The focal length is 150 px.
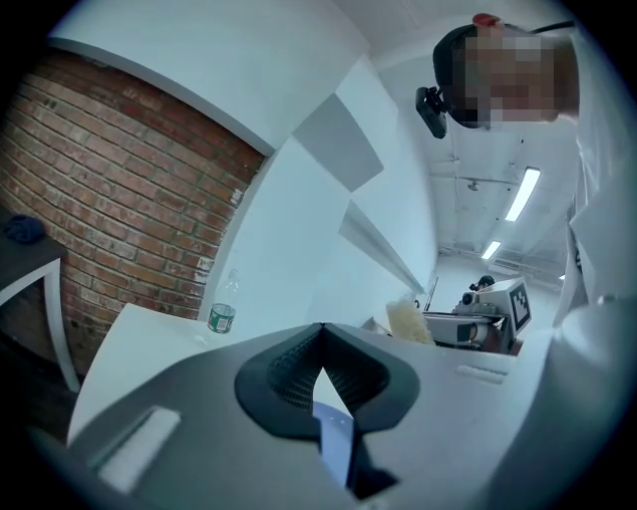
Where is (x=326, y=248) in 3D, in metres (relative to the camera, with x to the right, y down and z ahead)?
(0.037, -0.031, 0.701)

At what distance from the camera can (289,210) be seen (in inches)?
21.12

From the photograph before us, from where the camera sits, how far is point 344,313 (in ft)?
4.264

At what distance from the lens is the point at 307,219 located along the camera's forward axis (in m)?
0.597

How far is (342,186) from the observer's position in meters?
0.683

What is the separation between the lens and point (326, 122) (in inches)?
17.23

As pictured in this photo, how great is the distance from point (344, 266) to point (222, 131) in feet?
3.563

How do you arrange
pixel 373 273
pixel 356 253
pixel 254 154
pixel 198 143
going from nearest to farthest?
pixel 198 143, pixel 254 154, pixel 356 253, pixel 373 273

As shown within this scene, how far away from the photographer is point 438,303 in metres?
3.383

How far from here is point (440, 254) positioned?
12.500ft

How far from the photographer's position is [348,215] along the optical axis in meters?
1.002

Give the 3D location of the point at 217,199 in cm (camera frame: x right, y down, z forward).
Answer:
(-40.4, -22.0, 51.8)

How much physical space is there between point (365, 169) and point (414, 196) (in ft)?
4.301

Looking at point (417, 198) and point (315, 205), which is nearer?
point (315, 205)

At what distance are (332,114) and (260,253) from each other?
553mm

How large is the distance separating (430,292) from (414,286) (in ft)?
4.295

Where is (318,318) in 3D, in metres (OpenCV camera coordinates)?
(-0.001, 0.480, 1.089)

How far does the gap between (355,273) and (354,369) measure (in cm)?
123.2

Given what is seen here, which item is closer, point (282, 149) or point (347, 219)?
point (282, 149)

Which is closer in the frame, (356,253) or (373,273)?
(356,253)

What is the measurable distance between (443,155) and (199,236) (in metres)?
2.775

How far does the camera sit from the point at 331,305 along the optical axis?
115.3 cm

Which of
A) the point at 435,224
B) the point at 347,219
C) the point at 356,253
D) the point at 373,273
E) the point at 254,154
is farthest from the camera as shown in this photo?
the point at 435,224
